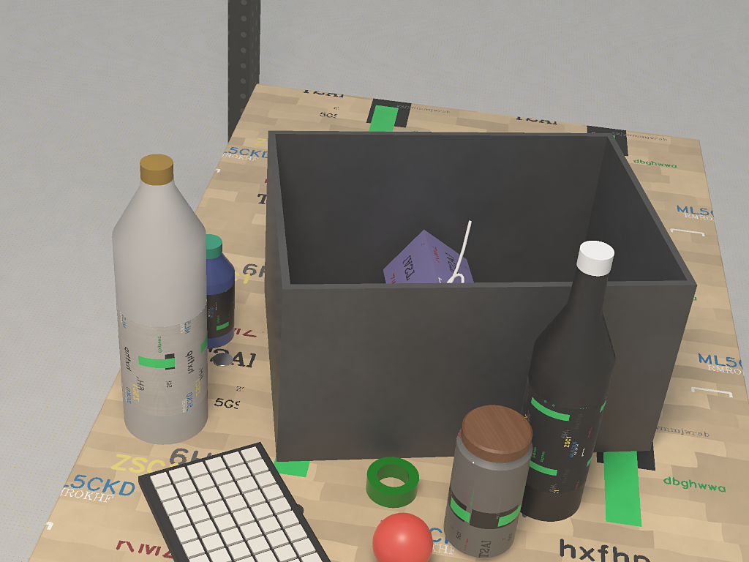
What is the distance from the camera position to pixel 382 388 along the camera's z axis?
3.883 feet

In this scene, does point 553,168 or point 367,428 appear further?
point 553,168

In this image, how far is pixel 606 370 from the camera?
42.78 inches

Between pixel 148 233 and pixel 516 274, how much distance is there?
55.1cm

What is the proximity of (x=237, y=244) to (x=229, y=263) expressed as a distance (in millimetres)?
209

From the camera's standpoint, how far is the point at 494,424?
108.7 cm

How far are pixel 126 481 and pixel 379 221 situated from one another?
1.431 feet

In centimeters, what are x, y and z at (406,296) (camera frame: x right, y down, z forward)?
(3.0, 1.4, 111.9)

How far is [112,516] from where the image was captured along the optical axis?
1.150 m

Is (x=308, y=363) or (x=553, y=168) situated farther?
(x=553, y=168)

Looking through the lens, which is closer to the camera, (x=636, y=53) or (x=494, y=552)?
(x=494, y=552)

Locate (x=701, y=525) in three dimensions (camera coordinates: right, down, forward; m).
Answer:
(0.327, 0.245, 1.197)

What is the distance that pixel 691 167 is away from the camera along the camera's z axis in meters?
1.794

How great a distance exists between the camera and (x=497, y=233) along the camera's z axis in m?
1.449

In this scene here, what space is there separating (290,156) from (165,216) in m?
0.286

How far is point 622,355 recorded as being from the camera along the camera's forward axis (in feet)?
3.921

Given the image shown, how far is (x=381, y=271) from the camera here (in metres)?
1.462
